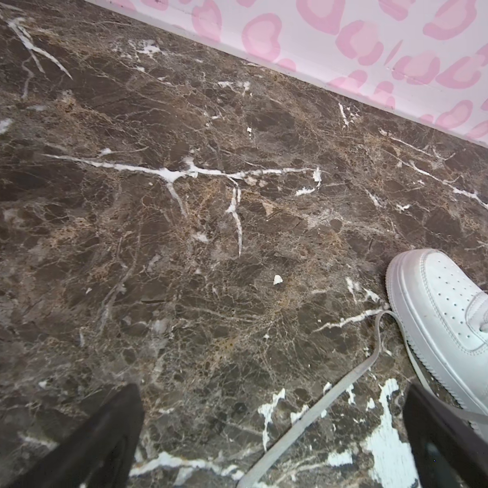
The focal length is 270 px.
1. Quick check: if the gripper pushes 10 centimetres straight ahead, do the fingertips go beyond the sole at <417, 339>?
Nope
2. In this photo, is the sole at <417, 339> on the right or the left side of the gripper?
Right
